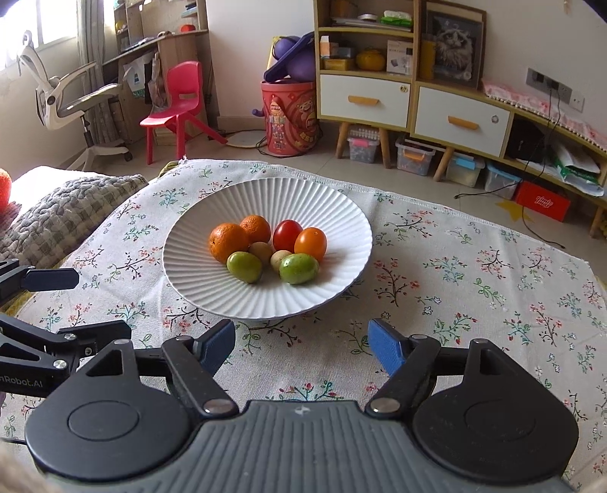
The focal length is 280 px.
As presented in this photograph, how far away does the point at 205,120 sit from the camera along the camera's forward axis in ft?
4.943

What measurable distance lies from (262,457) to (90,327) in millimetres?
143

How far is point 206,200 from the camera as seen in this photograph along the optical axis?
32.2 centimetres

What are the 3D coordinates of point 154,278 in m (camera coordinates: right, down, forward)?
(-0.164, 0.022, 0.286)

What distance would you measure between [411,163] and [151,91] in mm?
1418

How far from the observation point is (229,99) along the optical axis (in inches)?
57.40

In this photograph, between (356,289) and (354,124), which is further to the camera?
(354,124)

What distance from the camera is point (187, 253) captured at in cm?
27.0

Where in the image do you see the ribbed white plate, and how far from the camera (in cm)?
(197,283), 24.3 cm

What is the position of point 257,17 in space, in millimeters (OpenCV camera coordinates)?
(-223, -1237, 1046)

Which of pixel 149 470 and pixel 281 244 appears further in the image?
pixel 281 244

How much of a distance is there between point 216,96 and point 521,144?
5.369 ft

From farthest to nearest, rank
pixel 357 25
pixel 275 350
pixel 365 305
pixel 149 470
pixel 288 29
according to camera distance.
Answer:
1. pixel 288 29
2. pixel 357 25
3. pixel 365 305
4. pixel 275 350
5. pixel 149 470

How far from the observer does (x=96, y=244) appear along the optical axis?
1.069 ft

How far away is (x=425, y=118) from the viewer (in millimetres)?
883

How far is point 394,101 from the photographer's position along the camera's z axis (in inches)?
35.26

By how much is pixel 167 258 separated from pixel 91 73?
2.061 m

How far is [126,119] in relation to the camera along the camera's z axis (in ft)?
4.977
